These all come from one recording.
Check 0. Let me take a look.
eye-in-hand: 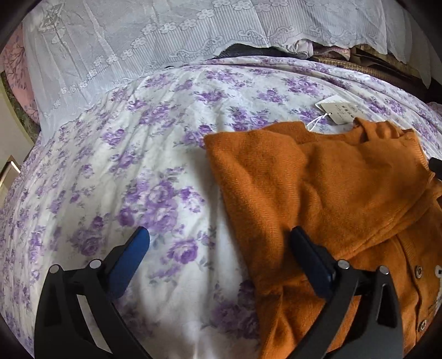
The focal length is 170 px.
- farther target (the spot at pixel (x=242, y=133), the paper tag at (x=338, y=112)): The paper tag at (x=338, y=112).
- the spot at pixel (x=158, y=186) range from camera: 145 mm.
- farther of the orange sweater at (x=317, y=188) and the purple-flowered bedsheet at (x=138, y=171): The purple-flowered bedsheet.
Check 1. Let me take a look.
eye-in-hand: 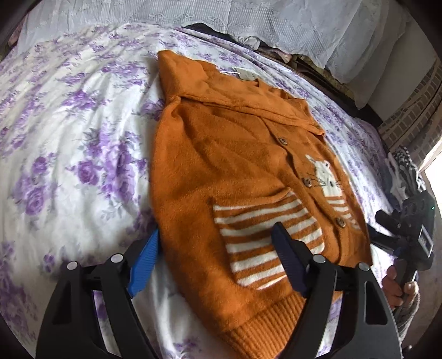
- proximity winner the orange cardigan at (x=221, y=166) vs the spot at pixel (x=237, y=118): The orange cardigan at (x=221, y=166).
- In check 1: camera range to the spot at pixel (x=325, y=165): 233 mm.
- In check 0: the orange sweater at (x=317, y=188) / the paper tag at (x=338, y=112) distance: 171 mm.
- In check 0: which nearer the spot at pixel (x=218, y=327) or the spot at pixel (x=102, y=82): The spot at pixel (x=218, y=327).
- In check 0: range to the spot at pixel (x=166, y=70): 363 mm.
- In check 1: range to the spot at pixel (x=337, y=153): 293 mm.
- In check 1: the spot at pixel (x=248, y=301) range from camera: 93 mm.
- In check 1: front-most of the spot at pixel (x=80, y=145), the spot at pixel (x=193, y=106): The spot at pixel (x=80, y=145).
